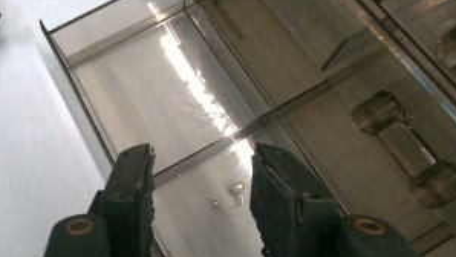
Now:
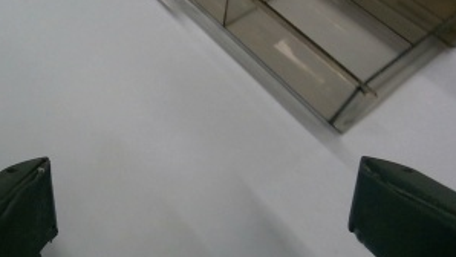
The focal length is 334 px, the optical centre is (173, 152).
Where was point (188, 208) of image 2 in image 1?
out of view
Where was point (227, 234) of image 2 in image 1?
out of view
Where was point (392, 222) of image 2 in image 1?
on the gripper
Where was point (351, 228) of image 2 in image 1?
on the gripper
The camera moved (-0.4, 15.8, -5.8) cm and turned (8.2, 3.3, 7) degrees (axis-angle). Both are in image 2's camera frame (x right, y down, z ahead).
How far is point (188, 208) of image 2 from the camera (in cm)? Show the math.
Same point in image 1: out of view, so can't triangulate
Depth ≈ 13.4 cm
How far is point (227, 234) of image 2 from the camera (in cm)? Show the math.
Same point in image 1: out of view, so can't triangulate
Depth ≈ 12.9 cm
